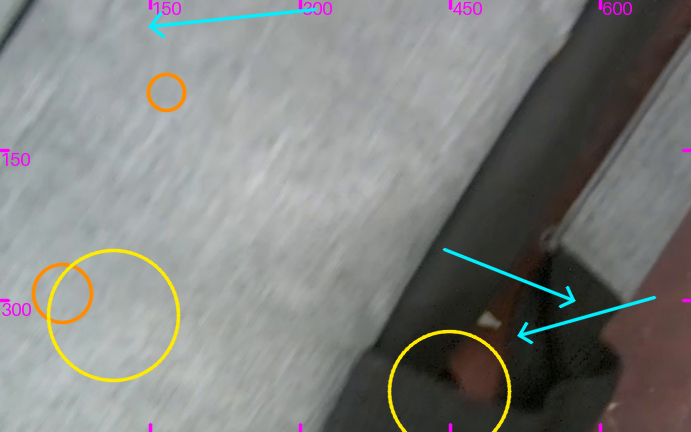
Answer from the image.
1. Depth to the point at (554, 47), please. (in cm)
About 7.2 centimetres.
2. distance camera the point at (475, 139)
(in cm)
About 7.2 centimetres.
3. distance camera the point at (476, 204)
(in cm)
About 7.1 centimetres.
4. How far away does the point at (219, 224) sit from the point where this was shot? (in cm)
About 7.1 centimetres.
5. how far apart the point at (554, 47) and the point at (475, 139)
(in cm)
About 1.6 centimetres.
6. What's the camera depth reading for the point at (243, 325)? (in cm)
About 7.1 centimetres.
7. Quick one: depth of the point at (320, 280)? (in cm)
About 7.1 centimetres.
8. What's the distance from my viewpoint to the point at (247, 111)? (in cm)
About 7.1 centimetres.
